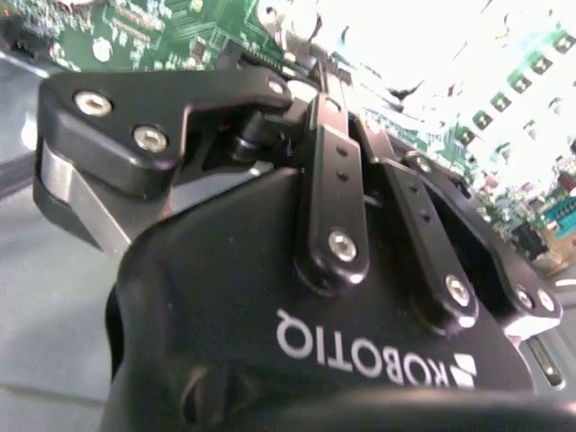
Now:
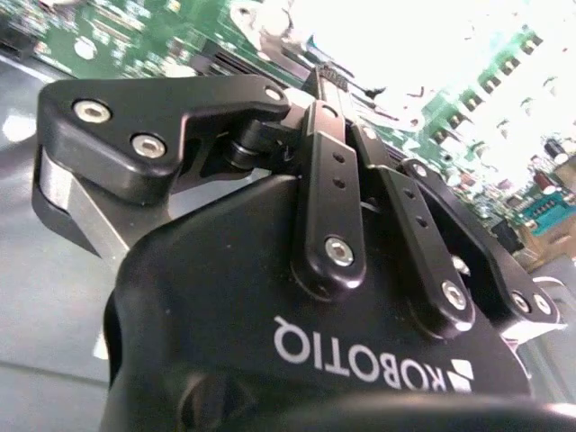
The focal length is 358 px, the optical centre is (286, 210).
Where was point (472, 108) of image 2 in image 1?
[500, 109]
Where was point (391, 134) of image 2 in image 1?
[416, 136]
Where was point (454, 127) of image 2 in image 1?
[481, 129]
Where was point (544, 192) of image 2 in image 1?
[569, 193]
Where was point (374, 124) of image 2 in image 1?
[399, 126]
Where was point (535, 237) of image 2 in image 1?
[557, 239]
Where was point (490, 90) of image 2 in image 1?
[520, 90]
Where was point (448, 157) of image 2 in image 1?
[472, 159]
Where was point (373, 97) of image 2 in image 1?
[401, 99]
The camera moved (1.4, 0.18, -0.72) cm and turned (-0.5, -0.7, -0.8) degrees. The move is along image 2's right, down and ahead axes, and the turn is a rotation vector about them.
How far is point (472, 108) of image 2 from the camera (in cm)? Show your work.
In image 1: (500, 109)
Lens distortion: small
With the camera's turn undone = (500, 109) rotated by (0.5, 0.7, 0.8) degrees = (508, 108)
Parallax in x = 508 - 472 = 36 px
Pixels from centre = 508 - 286 = 222 px
Depth = (focal length * move right - pixels from centre * move ahead) / parallax = (358 * 1.4 - 222 * (-0.72)) / 36 = (501.2 - (-159.84)) / 36 = 661.04 / 36 = 18.4 cm
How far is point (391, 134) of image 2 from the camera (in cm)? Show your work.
In image 1: (416, 136)
Lens distortion: small
With the camera's turn undone = (416, 136) rotated by (0.5, 0.7, 0.8) degrees = (422, 134)
Parallax in x = 422 - 391 = 31 px
Pixels from centre = 422 - 286 = 136 px
Depth = (focal length * move right - pixels from centre * move ahead) / parallax = (358 * 1.4 - 136 * (-0.72)) / 31 = (501.2 - (-97.92)) / 31 = 599.12 / 31 = 19.3 cm
